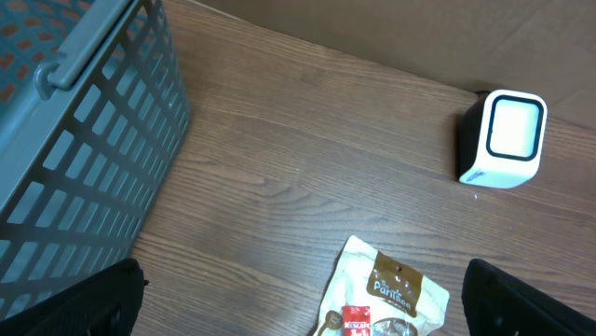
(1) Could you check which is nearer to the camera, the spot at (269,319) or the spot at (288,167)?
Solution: Depth-wise, of the spot at (269,319) and the spot at (288,167), the nearer is the spot at (269,319).
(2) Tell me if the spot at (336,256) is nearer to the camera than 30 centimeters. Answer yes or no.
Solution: no
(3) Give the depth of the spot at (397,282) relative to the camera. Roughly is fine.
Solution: The depth of the spot at (397,282) is 39 centimeters.
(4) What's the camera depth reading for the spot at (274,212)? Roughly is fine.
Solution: The depth of the spot at (274,212) is 42 centimeters.
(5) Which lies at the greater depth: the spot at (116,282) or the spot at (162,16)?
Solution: Of the spot at (116,282) and the spot at (162,16), the one sitting further away is the spot at (162,16).
